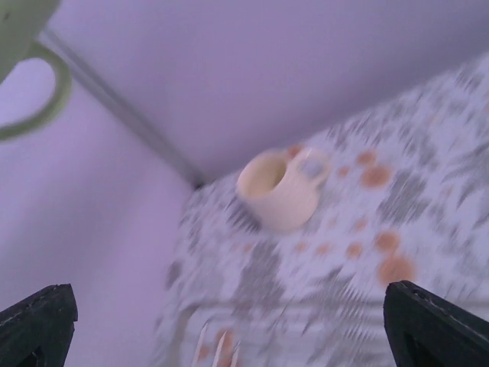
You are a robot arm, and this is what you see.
Operator: Which way is the cream mug at pixel (277, 190), left or right of the gripper jaws?
Robot: right
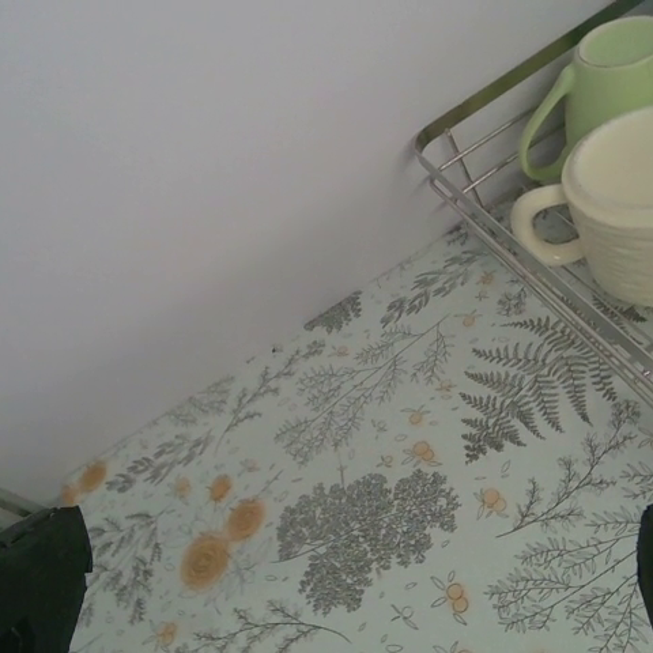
Operator: Which way is the cup at pixel (623, 75), left or right of the gripper jaws?
Robot: right
